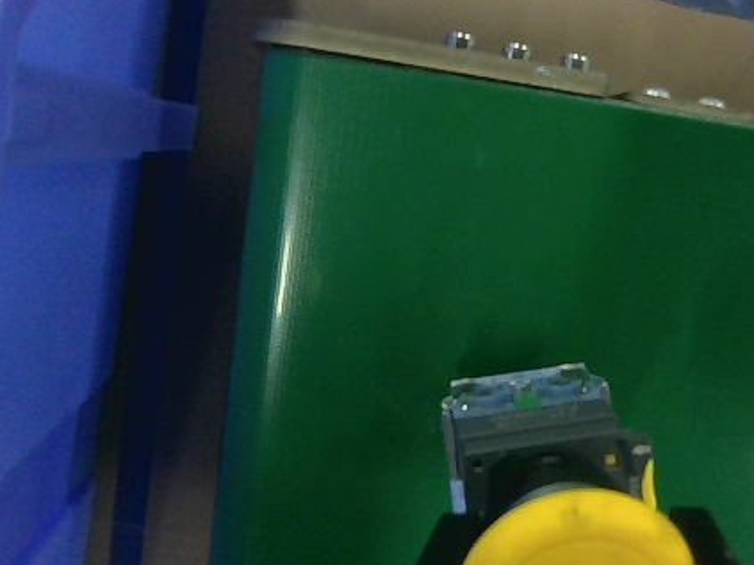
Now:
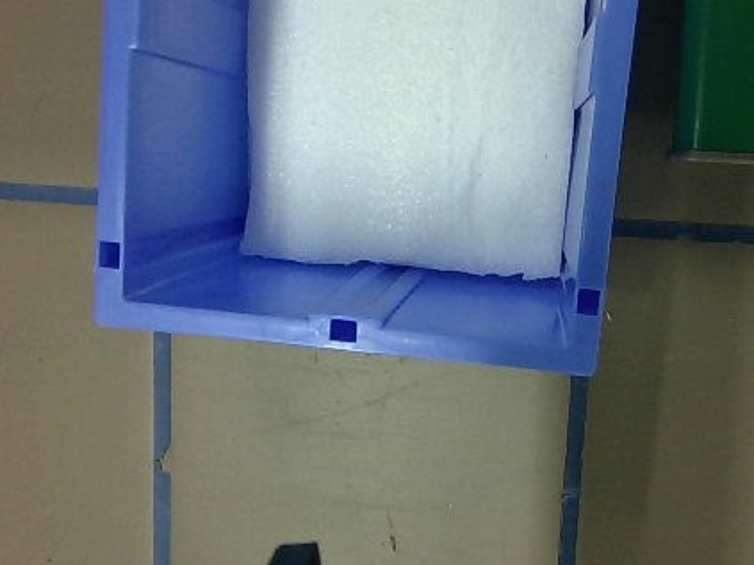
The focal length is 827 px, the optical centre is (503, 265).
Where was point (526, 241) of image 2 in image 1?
out of view
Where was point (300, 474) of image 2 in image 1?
out of view
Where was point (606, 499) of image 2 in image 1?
out of view
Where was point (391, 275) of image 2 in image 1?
out of view
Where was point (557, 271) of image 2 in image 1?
out of view
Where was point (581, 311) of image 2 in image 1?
out of view
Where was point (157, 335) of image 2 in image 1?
out of view
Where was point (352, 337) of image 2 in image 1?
out of view
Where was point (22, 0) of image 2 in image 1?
out of view
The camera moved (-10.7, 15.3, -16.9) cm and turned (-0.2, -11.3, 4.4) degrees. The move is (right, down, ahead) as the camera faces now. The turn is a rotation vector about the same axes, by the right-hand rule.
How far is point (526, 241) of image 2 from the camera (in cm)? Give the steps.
Same point in image 1: out of view, so can't triangulate
Depth ≈ 42.4 cm
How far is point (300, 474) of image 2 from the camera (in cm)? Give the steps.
Same point in image 1: out of view, so can't triangulate
Depth ≈ 48.1 cm
